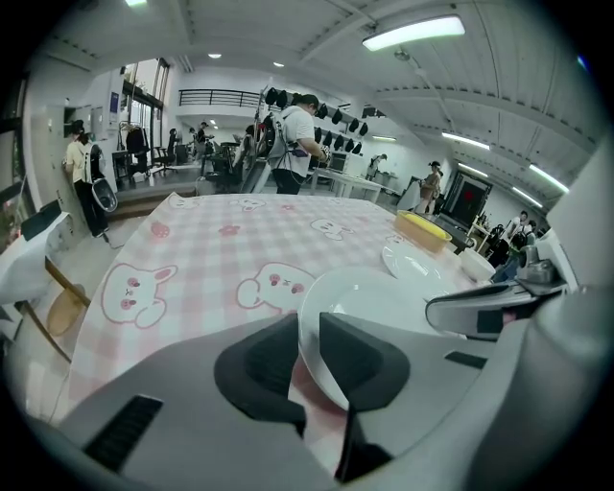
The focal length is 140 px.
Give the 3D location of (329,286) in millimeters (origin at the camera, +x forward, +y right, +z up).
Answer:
(141, 22, -42)

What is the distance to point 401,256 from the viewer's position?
0.25 metres

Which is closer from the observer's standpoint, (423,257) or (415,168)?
(423,257)

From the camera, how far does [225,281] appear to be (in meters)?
0.14

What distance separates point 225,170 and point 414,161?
5720mm

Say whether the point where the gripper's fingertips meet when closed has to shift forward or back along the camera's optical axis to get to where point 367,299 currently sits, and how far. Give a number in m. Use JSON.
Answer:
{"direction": "forward", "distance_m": 0.031}

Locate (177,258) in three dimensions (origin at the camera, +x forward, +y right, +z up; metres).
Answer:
(0.150, -0.167, -0.018)

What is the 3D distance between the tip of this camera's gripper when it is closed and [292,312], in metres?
0.03

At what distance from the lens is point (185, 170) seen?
2.95 m

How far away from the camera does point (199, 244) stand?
182 millimetres

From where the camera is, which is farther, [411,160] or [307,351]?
[411,160]

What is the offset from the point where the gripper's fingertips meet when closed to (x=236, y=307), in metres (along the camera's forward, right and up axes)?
(0.012, -0.075, -0.006)

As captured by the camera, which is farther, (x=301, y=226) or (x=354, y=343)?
(x=301, y=226)

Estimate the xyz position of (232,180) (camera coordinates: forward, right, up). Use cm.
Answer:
(223.3, -129.8, 110.3)

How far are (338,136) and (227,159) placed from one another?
199.3cm

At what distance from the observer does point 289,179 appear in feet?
4.46

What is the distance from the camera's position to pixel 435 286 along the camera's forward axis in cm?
17.5

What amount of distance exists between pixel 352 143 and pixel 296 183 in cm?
202.0

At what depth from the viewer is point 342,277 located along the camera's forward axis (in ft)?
0.49

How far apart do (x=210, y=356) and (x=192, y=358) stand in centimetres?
1.8

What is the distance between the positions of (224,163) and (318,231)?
2.59 m

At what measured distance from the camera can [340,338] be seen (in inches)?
3.16

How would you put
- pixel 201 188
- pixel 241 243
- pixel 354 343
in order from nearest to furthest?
pixel 354 343, pixel 241 243, pixel 201 188

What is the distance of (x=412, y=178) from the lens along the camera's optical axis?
13.936 ft

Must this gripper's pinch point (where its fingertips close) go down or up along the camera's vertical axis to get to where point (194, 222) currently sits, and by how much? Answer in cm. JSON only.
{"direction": "up", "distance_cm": 9.2}

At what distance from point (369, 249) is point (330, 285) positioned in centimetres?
15.3

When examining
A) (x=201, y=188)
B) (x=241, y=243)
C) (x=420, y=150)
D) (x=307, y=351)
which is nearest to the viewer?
(x=307, y=351)
